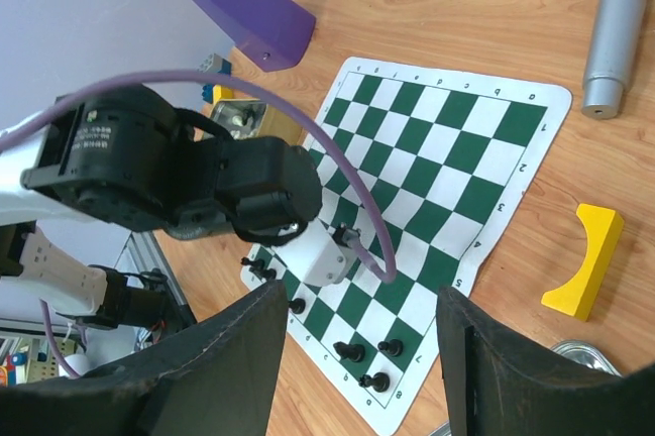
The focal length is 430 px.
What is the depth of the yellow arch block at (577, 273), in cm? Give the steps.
Physical span ≈ 7.4 cm
Edges: (563, 312), (604, 207)
Span in the image = √((604 - 563)² + (312 - 207)²) = 113 px
Depth = focal length · physical span / span in the image = 430 · 7.4 / 113 = 28.2 cm
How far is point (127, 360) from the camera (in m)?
0.082
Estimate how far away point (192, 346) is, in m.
0.088
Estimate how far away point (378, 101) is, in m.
0.508
